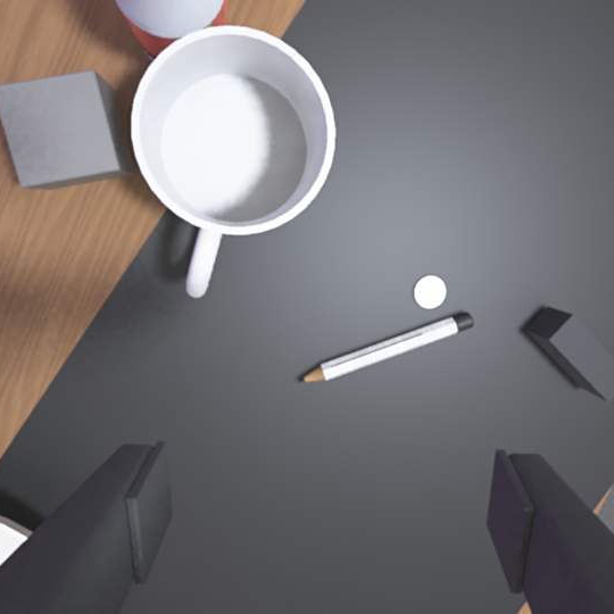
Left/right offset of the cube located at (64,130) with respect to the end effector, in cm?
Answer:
Left 12.7 cm.
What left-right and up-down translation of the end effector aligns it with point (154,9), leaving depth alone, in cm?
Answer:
Left 6.9 cm, up 10.6 cm.
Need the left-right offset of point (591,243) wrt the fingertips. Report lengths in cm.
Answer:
Right 16.7 cm.
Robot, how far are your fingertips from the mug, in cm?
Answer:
25.4 cm.
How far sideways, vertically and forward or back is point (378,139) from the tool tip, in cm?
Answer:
Right 2.5 cm, up 5.4 cm, forward 25.9 cm.
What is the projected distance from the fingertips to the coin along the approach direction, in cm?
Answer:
24.9 cm.
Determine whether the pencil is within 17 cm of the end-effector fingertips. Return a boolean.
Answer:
False
